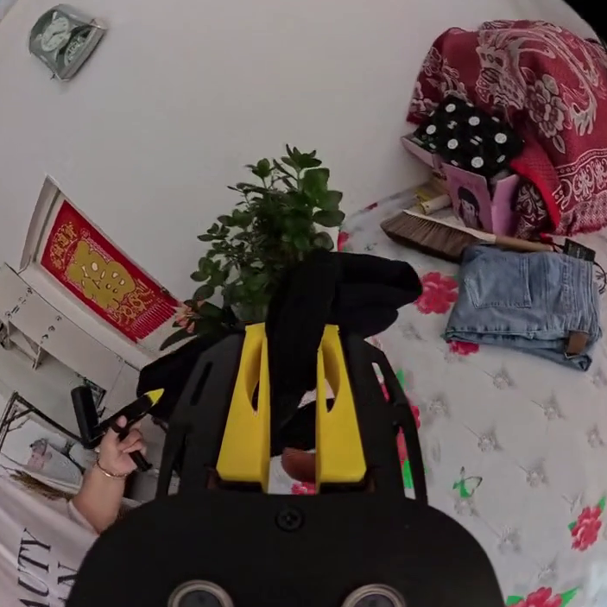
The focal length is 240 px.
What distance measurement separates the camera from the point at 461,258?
0.575m

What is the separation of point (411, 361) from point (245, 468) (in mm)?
522

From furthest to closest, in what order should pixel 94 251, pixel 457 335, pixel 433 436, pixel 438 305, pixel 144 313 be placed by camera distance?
pixel 144 313 > pixel 94 251 > pixel 438 305 > pixel 457 335 > pixel 433 436

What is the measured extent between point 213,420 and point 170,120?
3.638 ft

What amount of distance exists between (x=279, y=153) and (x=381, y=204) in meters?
0.477

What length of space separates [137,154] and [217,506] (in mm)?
1196

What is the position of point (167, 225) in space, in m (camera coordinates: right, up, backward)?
(-0.629, 0.382, -1.004)

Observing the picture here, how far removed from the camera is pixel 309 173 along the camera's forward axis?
47.5 cm

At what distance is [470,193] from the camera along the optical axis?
23.35 inches

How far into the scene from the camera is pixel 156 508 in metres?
0.036

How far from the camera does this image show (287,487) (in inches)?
16.42

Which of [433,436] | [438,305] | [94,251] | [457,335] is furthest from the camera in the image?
[94,251]

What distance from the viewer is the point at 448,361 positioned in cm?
45.8

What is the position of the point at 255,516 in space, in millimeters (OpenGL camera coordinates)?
(-9, -46, -39)

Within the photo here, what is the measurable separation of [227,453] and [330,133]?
3.431 ft

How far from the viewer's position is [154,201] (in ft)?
3.010

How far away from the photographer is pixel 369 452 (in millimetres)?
60

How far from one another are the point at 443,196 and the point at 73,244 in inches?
76.15

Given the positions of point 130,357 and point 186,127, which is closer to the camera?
point 186,127

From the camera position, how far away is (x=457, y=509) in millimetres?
259

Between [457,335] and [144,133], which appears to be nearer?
[457,335]

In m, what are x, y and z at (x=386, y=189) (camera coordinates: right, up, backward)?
(0.367, 0.498, -0.976)
